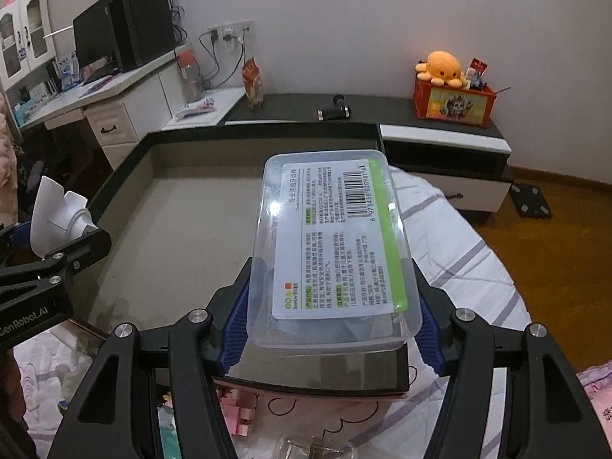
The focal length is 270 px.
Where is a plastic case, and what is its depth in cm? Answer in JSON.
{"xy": [304, 321], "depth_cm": 7.5}
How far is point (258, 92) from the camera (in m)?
1.08
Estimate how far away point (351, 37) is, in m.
1.00
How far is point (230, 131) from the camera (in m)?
0.27
